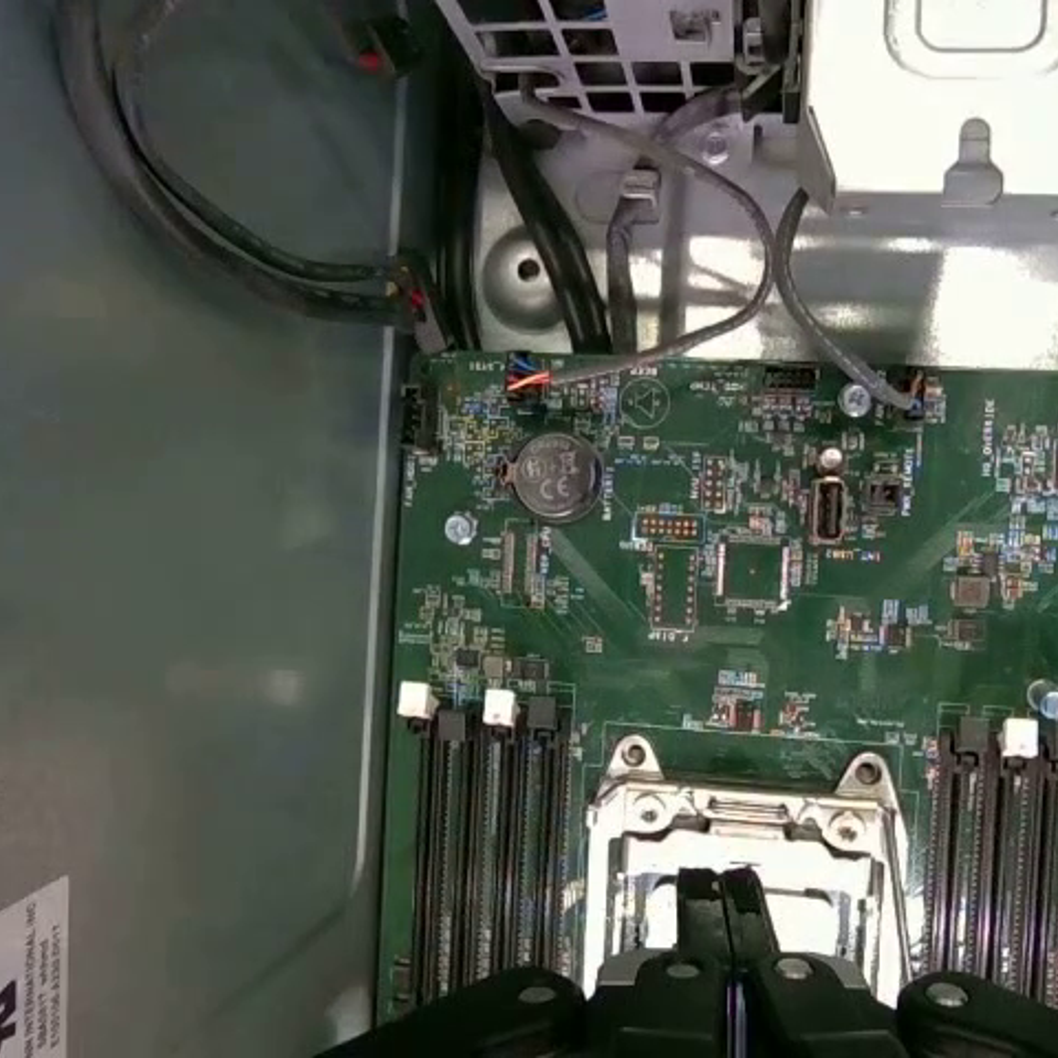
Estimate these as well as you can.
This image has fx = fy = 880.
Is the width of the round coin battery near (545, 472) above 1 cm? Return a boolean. True
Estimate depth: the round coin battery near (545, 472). Around 0.209 m
